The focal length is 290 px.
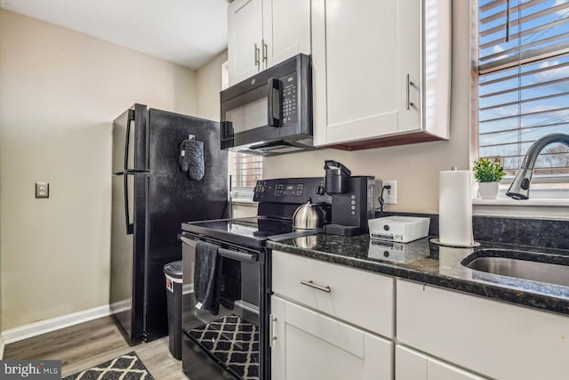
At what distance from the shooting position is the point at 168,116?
2232 mm

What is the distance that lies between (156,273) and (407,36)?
215 centimetres

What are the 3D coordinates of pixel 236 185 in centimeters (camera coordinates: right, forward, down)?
(-47, 284, -4)

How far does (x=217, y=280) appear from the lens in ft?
4.60

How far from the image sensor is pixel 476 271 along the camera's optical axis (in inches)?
30.1

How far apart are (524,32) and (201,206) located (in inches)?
87.5

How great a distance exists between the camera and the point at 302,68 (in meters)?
1.48

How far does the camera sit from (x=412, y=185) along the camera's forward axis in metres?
1.46

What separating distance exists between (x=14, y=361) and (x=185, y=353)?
116cm

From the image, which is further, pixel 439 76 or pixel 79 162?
pixel 79 162

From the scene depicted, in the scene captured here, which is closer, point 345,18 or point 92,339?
point 345,18

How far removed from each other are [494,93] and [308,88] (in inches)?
33.1

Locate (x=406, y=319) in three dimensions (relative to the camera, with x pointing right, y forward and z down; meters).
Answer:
(0.34, 0.81, 0.35)

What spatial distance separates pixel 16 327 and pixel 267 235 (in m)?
2.32

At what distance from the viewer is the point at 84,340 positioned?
2.22 m

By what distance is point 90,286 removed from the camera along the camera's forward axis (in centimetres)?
260

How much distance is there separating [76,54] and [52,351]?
2.35m

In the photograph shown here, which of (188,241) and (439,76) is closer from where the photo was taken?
(439,76)

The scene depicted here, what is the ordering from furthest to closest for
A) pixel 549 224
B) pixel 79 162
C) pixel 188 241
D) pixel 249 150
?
pixel 79 162
pixel 249 150
pixel 188 241
pixel 549 224

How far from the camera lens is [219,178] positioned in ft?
8.35

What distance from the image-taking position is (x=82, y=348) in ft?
6.91

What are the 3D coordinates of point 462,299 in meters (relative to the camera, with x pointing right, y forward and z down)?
(0.43, 0.71, 0.26)

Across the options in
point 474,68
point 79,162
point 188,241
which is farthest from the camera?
point 79,162
